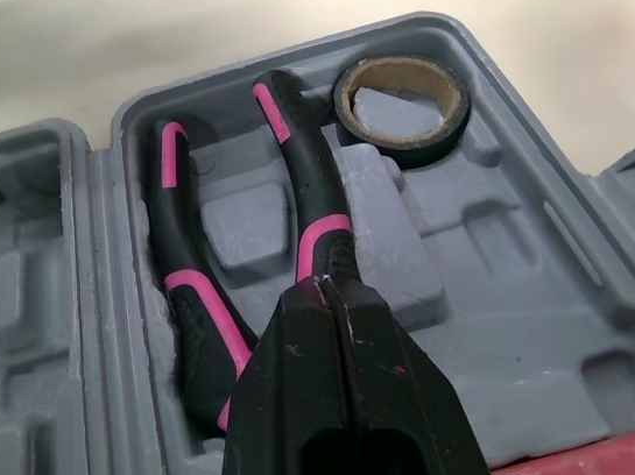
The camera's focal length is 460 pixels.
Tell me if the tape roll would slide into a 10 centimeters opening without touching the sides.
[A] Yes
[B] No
[A]
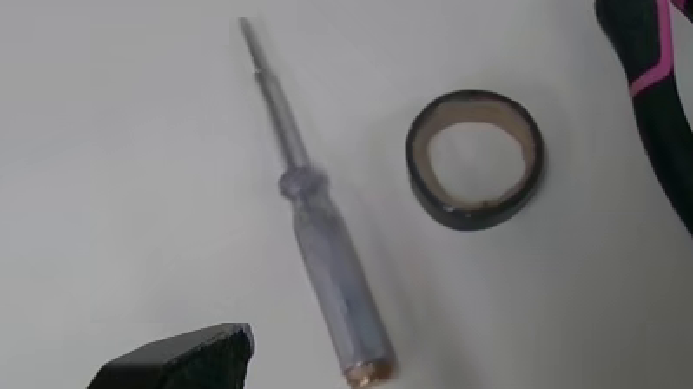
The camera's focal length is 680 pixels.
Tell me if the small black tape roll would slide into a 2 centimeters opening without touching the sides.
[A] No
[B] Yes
[A]
